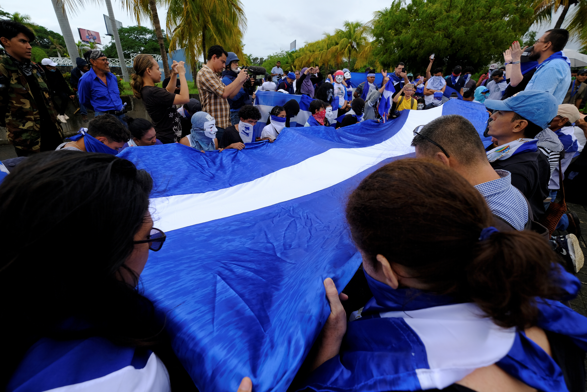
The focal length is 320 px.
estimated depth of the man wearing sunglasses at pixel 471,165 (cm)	122.9
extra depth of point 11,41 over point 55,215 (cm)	141.7
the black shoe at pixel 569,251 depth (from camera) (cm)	142.3
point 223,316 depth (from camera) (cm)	89.9
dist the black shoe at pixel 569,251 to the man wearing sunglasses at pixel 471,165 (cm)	69.1
